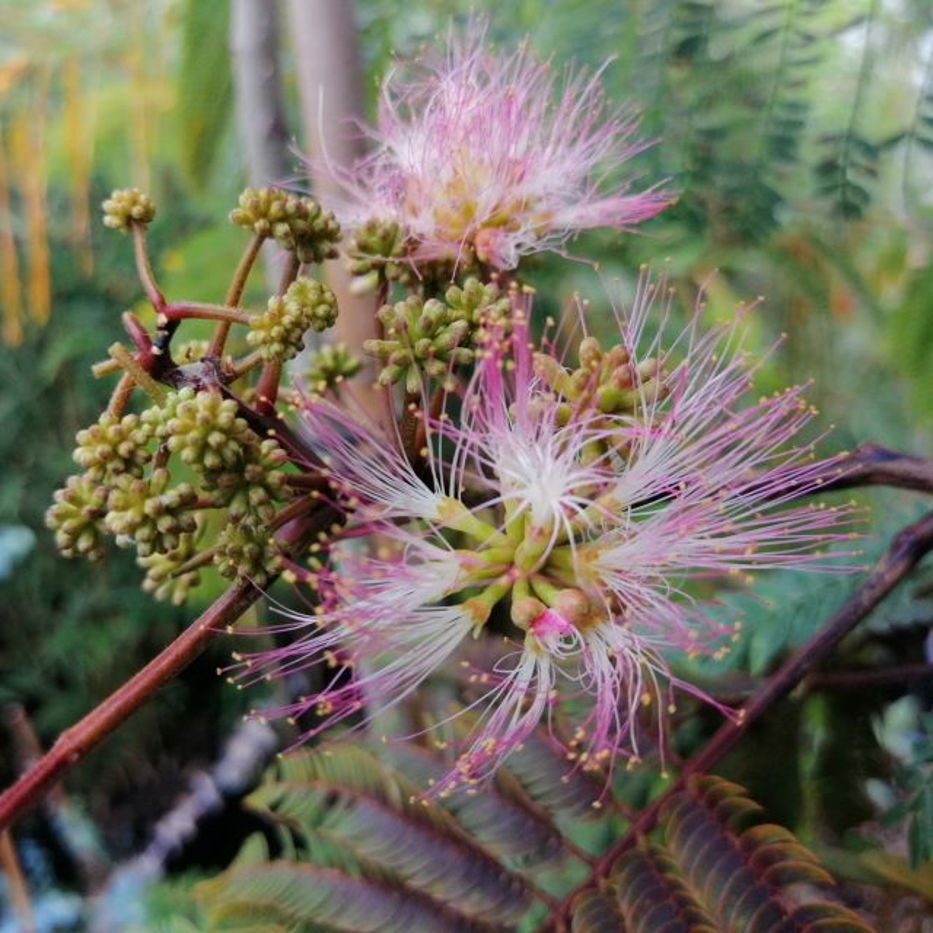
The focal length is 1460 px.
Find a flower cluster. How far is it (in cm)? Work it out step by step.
Pixel: (559, 534)
Edge pixels: (248, 674), (808, 416)
Size in the image = √((808 - 248)² + (674 - 416)²) = 617 px
True size ≈ 6.7 cm
Depth = focal length · true size / size in the image = 1460 · 6.7 / 617 = 15.9 cm
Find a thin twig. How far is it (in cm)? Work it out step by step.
Pixel: (235, 292)
Edge pixels: (212, 354), (258, 233)
Size in the image = √((258 - 212)² + (354 - 233)²) = 129 px
True size ≈ 1.3 cm
Depth = focal length · true size / size in the image = 1460 · 1.3 / 129 = 14.7 cm
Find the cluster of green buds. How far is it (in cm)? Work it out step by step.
Pixel: (169, 502)
Edge pixels: (56, 496), (283, 487)
Size in the image = √((283 - 56)² + (496 - 487)²) = 227 px
True size ≈ 2.2 cm
Depth = focal length · true size / size in the image = 1460 · 2.2 / 227 = 14.1 cm
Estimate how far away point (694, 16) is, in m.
0.221
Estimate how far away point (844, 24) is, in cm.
21.9
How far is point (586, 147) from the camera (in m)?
0.195
